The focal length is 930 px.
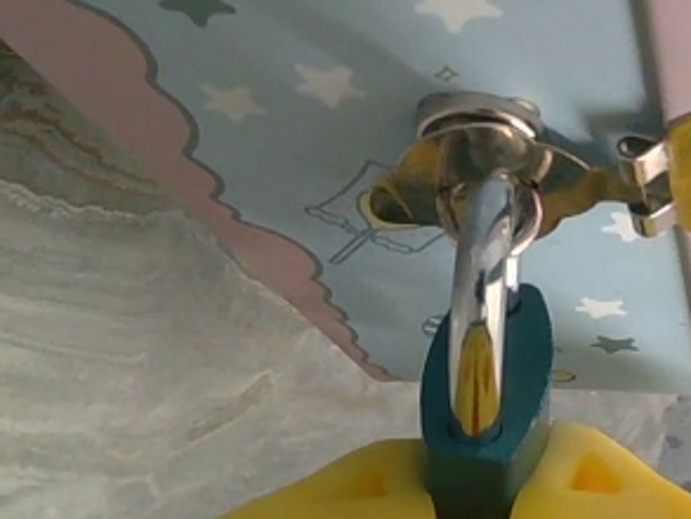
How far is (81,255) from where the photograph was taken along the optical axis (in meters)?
0.160

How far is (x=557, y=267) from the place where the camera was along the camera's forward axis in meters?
0.111

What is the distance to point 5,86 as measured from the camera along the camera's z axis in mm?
138

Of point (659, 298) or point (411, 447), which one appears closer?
point (411, 447)

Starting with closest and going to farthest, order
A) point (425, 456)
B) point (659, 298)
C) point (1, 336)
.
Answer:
point (425, 456) → point (659, 298) → point (1, 336)

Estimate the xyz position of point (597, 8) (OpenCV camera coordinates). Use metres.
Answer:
(0.020, -0.020, 0.071)

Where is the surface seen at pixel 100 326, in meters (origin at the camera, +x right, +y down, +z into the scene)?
(-0.042, 0.011, 0.169)

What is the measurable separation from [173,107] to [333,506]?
0.157 ft

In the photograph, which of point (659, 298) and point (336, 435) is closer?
point (659, 298)

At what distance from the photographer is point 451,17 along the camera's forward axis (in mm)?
78

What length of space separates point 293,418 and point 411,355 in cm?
8.8

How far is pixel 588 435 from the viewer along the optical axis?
0.087m

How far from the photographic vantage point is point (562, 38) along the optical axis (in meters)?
0.076

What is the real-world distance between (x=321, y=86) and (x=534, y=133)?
22 mm

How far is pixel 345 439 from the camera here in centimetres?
25.8

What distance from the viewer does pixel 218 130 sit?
0.348 feet

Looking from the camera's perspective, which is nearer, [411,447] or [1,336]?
[411,447]

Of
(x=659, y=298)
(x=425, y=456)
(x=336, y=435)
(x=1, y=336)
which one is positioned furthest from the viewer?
(x=336, y=435)

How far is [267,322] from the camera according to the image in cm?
21.1

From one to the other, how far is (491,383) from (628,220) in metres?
0.029

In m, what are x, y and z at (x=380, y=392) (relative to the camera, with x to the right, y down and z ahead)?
(0.011, 0.037, 0.267)

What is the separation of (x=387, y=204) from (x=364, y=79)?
0.020 metres

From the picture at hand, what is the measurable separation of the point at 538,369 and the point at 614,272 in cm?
2.9
